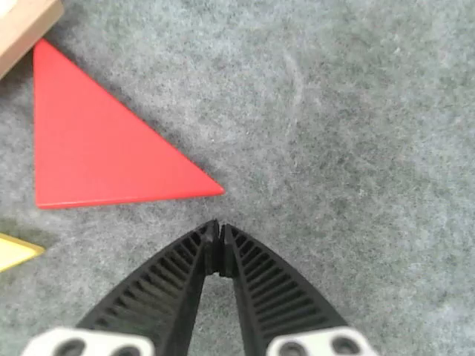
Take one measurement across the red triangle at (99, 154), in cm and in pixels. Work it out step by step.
True size ≈ 4.5 cm
Opposite edges: (54, 209), (133, 113)
Size in the image = √((133 − 54)² + (209 − 113)²) = 124 px
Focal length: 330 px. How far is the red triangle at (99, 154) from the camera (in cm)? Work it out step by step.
Distance from the camera = focal length × true size / size in the image = 330 × 4.5 / 124 = 12.0 cm
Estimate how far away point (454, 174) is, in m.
0.15
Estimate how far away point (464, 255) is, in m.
0.15
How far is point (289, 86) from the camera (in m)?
0.15
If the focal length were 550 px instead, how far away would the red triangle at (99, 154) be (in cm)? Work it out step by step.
Distance from the camera = focal length × true size / size in the image = 550 × 4.5 / 124 = 20.0 cm
